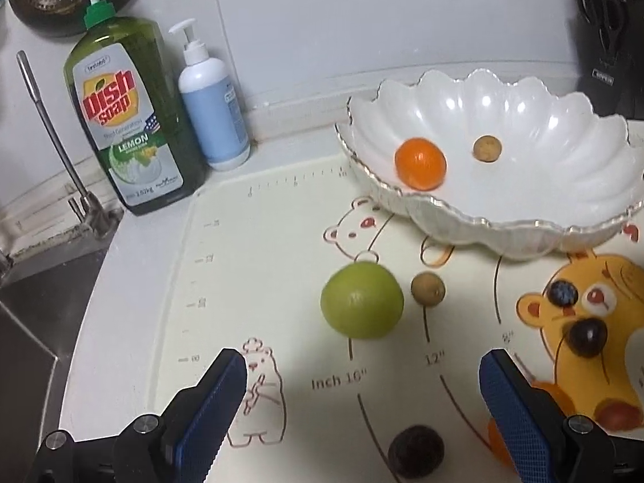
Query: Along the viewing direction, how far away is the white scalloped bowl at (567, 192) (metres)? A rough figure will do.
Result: It's about 0.29m away.
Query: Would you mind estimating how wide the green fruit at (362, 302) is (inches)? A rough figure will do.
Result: My estimate is 2in.
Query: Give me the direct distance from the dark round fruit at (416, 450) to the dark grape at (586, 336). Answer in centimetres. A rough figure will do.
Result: Approximately 12cm.
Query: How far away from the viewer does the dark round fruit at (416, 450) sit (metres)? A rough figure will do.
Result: 0.15m or so.
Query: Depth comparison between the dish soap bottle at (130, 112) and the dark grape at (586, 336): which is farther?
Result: The dish soap bottle sits farther back.
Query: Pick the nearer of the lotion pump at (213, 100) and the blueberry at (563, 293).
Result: The blueberry is closest.
